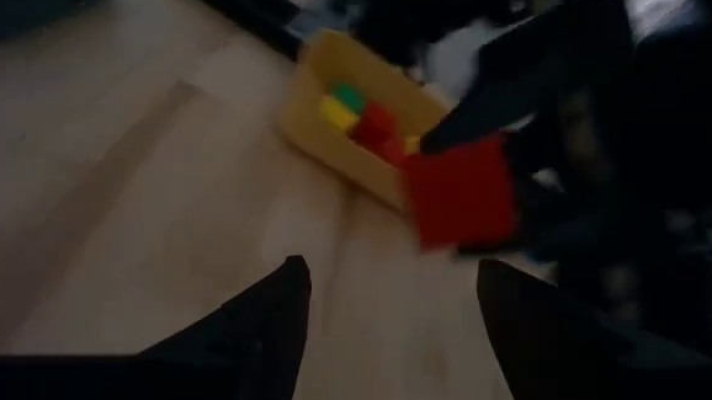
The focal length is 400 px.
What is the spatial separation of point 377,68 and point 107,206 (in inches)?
9.36

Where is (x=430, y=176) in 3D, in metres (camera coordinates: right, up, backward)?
(0.023, 0.007, -0.121)

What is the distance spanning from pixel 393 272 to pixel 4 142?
22.0 cm

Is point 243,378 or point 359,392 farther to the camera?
point 359,392

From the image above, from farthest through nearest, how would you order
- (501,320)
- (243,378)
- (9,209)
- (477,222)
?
(9,209) → (477,222) → (501,320) → (243,378)

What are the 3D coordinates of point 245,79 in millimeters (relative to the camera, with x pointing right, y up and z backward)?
(-88, 96, -321)

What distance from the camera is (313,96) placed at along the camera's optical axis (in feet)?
0.896

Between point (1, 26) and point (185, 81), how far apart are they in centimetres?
9.5

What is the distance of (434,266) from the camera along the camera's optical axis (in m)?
0.303

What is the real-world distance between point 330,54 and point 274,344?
0.301 m

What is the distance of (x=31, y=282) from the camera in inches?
6.09

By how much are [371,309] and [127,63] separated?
22.1cm

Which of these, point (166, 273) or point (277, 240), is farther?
point (277, 240)

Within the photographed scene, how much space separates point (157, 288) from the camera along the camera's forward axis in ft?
0.588

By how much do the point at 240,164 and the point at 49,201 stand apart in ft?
0.342

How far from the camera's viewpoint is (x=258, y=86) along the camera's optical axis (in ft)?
1.059

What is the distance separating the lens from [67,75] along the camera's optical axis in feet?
0.745

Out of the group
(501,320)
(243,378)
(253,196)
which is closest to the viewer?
(243,378)

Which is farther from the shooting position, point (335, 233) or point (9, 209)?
point (335, 233)

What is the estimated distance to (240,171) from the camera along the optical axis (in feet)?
0.835

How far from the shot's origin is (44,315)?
5.90 inches

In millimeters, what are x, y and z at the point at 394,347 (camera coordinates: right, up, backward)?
(23, -87, -232)

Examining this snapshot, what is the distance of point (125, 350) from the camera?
0.515 feet
